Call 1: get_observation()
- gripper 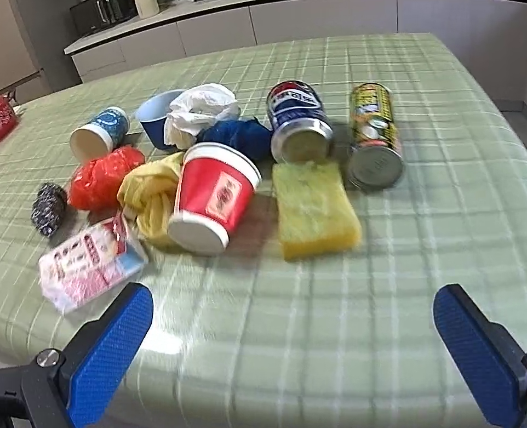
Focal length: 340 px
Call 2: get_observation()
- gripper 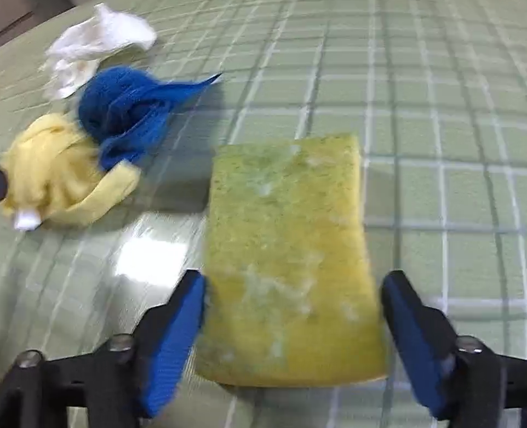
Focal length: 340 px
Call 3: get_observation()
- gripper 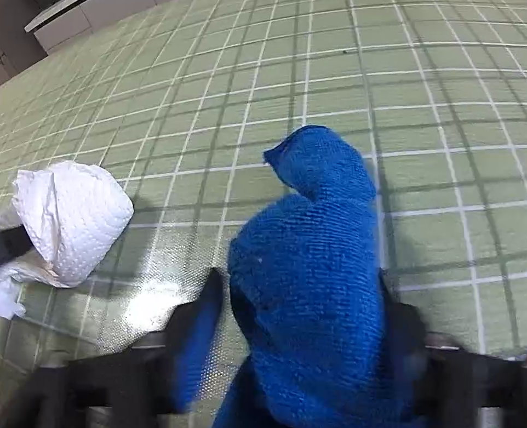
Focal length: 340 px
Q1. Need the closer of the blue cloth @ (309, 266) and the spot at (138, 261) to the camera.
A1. The blue cloth @ (309, 266)

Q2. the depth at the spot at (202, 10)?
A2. ~31.4 centimetres

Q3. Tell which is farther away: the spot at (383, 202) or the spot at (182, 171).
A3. The spot at (182, 171)

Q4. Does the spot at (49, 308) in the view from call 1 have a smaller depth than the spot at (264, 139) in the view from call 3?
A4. No

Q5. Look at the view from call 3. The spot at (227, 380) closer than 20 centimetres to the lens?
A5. Yes

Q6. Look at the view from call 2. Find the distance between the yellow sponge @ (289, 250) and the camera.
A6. ~11.4 centimetres

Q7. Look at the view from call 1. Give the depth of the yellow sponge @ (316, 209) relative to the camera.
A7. ~27.0 centimetres

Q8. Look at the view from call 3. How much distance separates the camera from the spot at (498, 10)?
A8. ~18.8 centimetres

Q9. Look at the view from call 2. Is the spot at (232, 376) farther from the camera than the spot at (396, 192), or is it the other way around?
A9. The spot at (396, 192)

